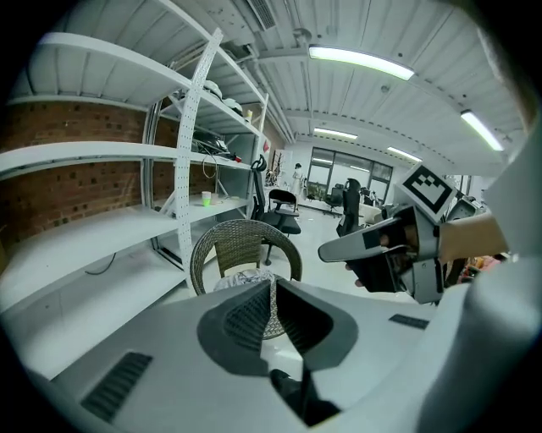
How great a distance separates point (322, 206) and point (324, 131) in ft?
9.222

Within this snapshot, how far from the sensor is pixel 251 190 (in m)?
1.695

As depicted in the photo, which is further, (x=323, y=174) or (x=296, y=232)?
(x=323, y=174)

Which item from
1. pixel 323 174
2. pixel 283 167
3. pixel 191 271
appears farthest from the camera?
pixel 323 174

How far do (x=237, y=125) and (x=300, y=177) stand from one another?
3404mm

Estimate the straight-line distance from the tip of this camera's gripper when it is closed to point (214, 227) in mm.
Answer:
564

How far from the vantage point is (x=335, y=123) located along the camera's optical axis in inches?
115.87

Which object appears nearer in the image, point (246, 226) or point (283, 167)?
point (246, 226)

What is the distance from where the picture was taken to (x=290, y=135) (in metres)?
3.912

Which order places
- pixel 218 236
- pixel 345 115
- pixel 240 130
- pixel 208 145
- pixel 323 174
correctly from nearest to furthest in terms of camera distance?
pixel 218 236 < pixel 208 145 < pixel 240 130 < pixel 345 115 < pixel 323 174

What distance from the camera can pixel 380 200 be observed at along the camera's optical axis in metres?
4.360

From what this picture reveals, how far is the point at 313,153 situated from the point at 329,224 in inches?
119.10

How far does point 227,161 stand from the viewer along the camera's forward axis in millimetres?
1008

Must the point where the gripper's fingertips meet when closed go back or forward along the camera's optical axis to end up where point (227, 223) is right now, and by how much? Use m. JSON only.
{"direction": "forward", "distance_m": 0.546}

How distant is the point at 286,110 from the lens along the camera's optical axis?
2880 mm

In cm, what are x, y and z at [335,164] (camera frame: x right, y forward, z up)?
(254.3, 456.5, 217.0)

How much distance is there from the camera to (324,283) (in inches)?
49.17

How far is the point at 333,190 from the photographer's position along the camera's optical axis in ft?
14.897

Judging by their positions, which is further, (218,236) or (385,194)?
(385,194)

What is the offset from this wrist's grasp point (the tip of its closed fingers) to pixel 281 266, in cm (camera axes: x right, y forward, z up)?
(10.3, 131.6, -50.8)

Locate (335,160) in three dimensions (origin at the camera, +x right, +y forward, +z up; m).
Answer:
(2.540, 4.522, 2.336)

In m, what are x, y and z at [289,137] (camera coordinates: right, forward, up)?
(0.607, 4.042, 2.879)

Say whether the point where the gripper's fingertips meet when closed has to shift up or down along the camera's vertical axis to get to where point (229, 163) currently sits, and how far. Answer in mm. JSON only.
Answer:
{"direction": "up", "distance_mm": 537}

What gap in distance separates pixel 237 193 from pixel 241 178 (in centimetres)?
22.4

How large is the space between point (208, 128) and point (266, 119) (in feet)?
7.331

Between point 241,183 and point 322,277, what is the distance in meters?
1.581

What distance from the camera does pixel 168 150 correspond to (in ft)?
1.683
